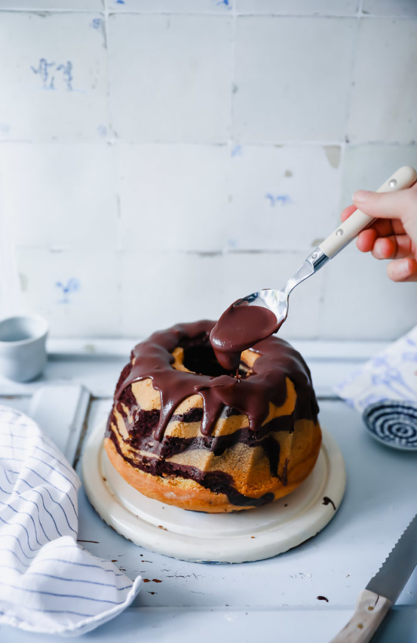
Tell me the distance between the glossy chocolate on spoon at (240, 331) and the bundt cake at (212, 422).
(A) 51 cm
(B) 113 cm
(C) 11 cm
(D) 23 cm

(C)

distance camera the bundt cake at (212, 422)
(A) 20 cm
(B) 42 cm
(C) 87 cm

(C)

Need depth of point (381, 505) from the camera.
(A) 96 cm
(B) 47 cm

(A)

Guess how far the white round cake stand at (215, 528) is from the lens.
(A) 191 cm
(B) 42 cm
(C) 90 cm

(C)

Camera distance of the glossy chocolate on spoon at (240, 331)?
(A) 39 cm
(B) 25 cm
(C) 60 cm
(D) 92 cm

(D)

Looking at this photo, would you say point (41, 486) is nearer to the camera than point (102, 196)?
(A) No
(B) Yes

(B)

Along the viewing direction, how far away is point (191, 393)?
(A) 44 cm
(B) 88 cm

(B)

